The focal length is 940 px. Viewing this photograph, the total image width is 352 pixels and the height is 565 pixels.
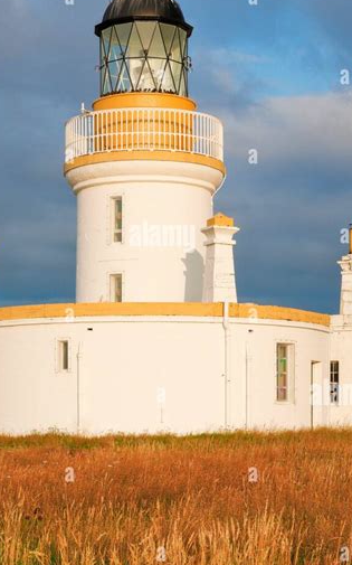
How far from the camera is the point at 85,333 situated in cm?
2220

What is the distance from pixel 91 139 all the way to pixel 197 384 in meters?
7.39

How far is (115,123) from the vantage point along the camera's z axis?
2470cm

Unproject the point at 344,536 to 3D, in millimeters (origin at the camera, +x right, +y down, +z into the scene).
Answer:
(1458, 2192, 8213)

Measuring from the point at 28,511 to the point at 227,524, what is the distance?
9.08 feet

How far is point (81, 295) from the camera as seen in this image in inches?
1000

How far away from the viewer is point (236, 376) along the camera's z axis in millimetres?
22569

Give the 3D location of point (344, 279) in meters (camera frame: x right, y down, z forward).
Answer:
(4.89, -0.10, 27.41)

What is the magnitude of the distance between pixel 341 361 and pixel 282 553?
20315 mm

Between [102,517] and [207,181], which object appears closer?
[102,517]

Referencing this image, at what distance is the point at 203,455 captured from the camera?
15.4 m

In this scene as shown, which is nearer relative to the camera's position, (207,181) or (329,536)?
(329,536)

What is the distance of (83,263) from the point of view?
25.5 m

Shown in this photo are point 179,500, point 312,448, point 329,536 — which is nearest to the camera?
point 329,536

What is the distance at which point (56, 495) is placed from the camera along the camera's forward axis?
10535 millimetres

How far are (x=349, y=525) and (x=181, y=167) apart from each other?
1675 centimetres

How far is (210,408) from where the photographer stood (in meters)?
22.3

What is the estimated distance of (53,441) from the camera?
20467mm

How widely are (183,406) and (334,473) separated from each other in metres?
9.71

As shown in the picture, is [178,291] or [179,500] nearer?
[179,500]

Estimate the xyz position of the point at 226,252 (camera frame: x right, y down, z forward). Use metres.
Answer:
(1.24, -0.74, 23.23)

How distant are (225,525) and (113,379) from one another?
14107 mm

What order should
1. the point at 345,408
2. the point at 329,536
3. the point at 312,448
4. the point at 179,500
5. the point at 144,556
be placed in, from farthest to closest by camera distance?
the point at 345,408 > the point at 312,448 > the point at 179,500 > the point at 329,536 > the point at 144,556
